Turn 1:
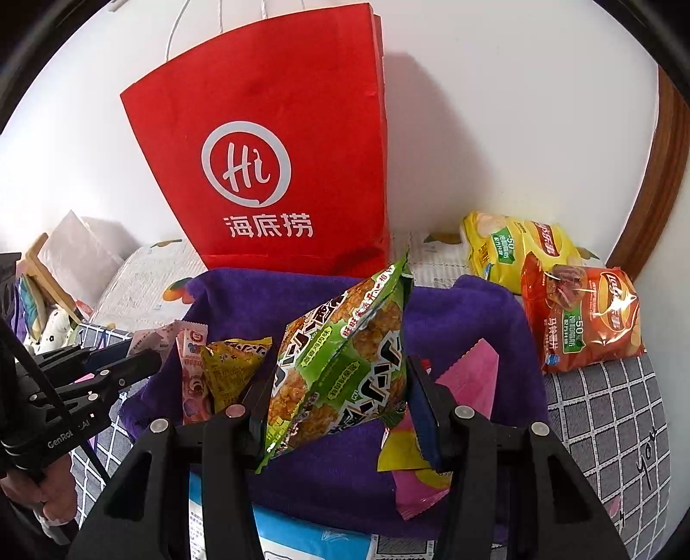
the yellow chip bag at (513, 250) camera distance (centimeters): 25
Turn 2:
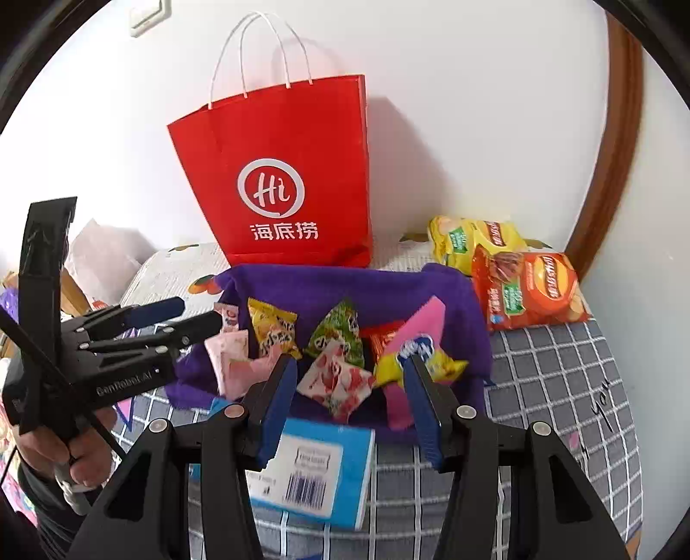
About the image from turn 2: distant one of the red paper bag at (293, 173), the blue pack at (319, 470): red paper bag
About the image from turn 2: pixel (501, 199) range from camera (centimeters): 41
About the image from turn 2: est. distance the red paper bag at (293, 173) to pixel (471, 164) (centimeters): 29
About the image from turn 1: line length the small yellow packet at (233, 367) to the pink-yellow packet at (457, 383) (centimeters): 17
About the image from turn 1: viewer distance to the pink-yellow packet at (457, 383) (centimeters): 14
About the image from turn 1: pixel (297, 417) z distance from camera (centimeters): 7
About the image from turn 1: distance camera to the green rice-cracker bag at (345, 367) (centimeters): 7
